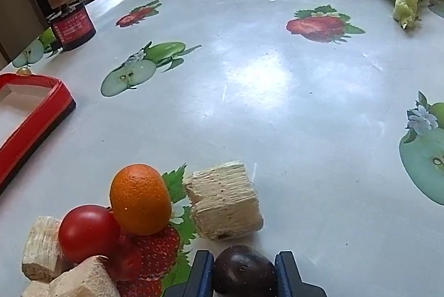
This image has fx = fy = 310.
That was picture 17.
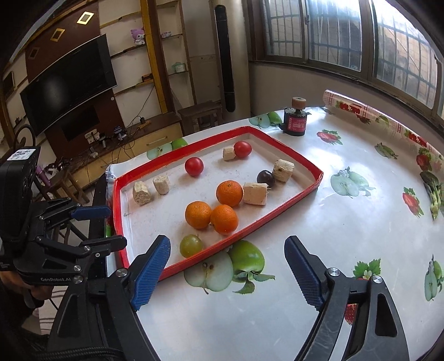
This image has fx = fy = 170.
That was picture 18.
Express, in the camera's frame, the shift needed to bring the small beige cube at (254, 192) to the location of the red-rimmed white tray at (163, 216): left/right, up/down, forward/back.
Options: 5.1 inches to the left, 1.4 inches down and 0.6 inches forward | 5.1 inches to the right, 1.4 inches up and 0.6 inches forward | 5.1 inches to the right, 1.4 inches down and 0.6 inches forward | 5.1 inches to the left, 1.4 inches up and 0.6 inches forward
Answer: 5.1 inches to the left, 1.4 inches down and 0.6 inches forward
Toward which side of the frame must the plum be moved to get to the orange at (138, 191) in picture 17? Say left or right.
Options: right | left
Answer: left
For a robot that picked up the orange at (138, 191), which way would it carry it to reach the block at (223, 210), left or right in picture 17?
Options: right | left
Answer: right
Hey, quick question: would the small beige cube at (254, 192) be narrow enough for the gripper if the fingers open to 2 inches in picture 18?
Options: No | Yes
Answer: Yes
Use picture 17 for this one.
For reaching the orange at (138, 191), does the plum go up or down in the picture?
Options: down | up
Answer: up
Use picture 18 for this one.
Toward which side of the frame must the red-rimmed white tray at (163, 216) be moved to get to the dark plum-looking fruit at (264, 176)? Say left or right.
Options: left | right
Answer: right
